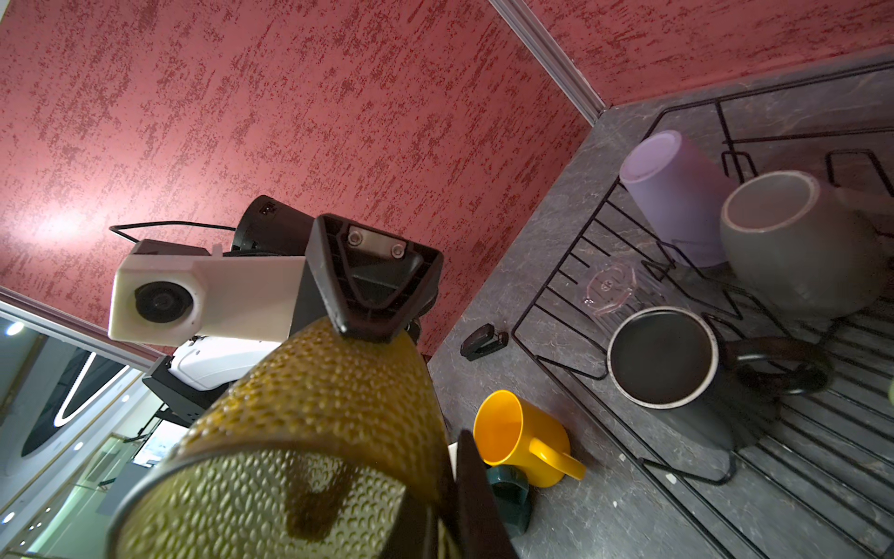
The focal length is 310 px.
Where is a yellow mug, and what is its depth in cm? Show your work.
Pixel: (523, 432)
Opposite edges: (517, 466), (547, 414)
Apparent size = sqrt((547 - 517)^2 + (466 - 414)^2) = 60 px
Real size: about 7.0 cm
Depth = focal length * real size / apparent size = 310 * 7.0 / 60 = 36.2 cm
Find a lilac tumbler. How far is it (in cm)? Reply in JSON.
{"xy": [678, 187], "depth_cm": 29.9}
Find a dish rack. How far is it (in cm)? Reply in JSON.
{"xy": [793, 460], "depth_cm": 24.7}
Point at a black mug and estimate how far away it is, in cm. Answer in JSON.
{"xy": [687, 375], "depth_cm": 22.6}
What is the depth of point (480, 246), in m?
0.808
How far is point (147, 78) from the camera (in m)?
0.555
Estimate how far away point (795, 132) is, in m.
0.365
